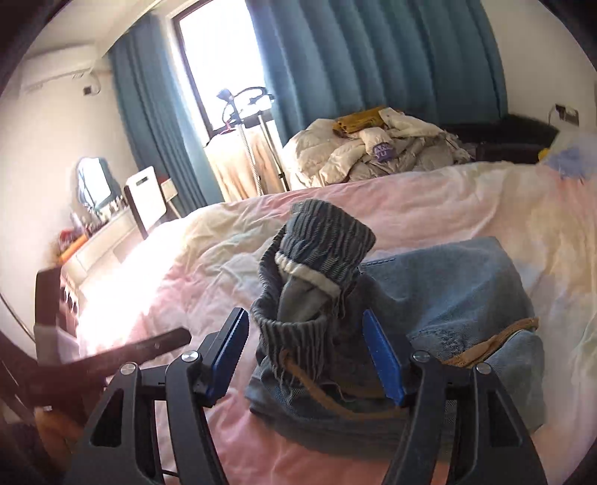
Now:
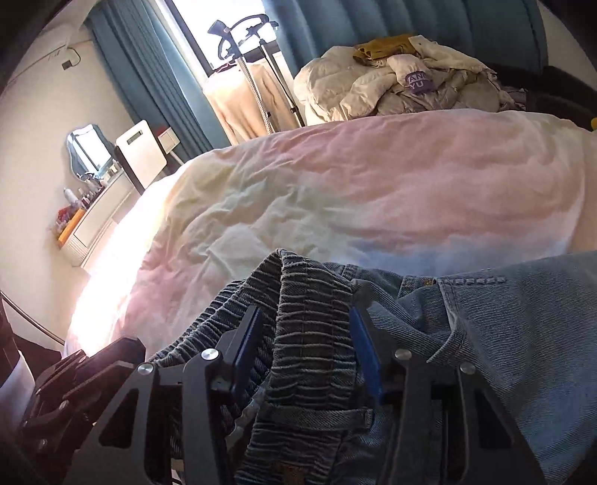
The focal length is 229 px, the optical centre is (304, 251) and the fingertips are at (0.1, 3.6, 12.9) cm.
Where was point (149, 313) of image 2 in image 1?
[171, 305]
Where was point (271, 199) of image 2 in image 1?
[265, 238]
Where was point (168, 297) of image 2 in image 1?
[188, 297]
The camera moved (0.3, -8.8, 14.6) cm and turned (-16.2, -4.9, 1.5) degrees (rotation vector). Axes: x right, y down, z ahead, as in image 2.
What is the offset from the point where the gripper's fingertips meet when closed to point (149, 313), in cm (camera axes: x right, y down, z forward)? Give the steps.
Match in image 1: (171, 305)
Lens distortion: large, but it has little effect on this depth
Without the rotation = (171, 305) rotated by (16.2, 4.9, -1.5) degrees = (200, 241)
Disparity in y = 241 - 313 = -72 px
Pixels from centre = 241 - 251 = -10 px
Depth = (focal length * move down - pixels from centre * move ahead) / disparity = (229 * (-8.8) - (-10) * 14.6) / (-72) = (-2015.2 - (-146)) / (-72) = -1869.2 / (-72) = 26.0 cm
Right of the camera: about -21.9 cm
Down from the camera: about 8.9 cm
From the fingertips = (right, down, depth) - fingertips = (-21.9, 8.9, 26.0) - (0.1, 3.6, 12.9) = (-22.0, 5.3, 13.1) cm
Between the fingers? no
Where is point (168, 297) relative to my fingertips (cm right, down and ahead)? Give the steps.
Match in image 1: (188, 297)
Lens distortion: large, but it has little effect on this depth
Without the rotation = (188, 297) rotated by (16.2, 4.9, -1.5) degrees = (214, 234)
Disparity in y = 234 - 297 = -63 px
Pixels from centre = 234 - 251 = -17 px
Depth = (focal length * move down - pixels from centre * move ahead) / disparity = (229 * (-8.8) - (-17) * 14.6) / (-63) = (-2015.2 - (-248.2)) / (-63) = -1767 / (-63) = 28.0 cm
Right of the camera: about -19.4 cm
Down from the camera: about 6.6 cm
From the fingertips = (right, down, depth) - fingertips = (-19.4, 6.6, 28.0) - (0.1, 3.6, 12.9) = (-19.5, 3.0, 15.1) cm
Between the fingers? no
